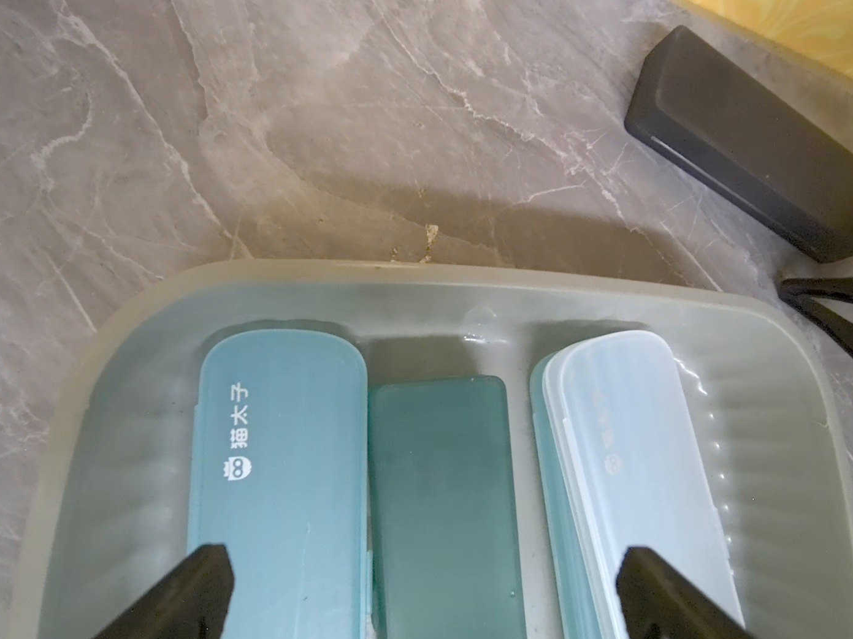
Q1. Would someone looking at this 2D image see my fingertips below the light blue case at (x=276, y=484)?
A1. Yes.

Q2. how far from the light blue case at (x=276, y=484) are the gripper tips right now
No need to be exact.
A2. Roughly 10 centimeters.

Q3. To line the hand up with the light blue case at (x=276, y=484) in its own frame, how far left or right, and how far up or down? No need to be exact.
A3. Left by 6 centimeters, down by 5 centimeters.

